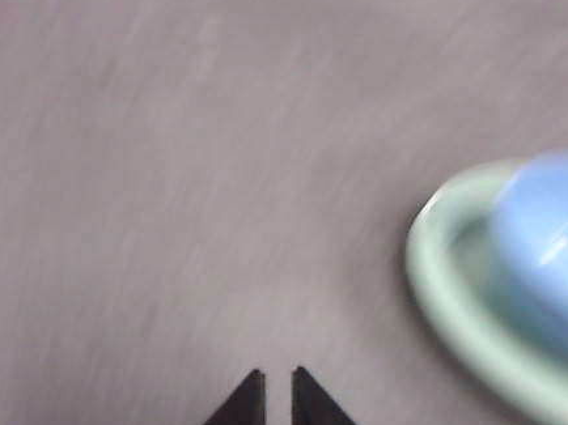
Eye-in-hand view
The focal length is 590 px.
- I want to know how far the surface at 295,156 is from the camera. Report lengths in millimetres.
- approx. 395 mm
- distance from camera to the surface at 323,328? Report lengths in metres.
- approx. 0.284 m
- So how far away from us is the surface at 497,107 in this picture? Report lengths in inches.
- approx. 19.2 in
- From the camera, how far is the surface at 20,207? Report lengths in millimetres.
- approx. 322 mm
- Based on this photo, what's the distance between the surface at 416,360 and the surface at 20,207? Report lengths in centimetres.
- approx. 22.2 cm
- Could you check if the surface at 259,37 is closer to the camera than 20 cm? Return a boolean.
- false
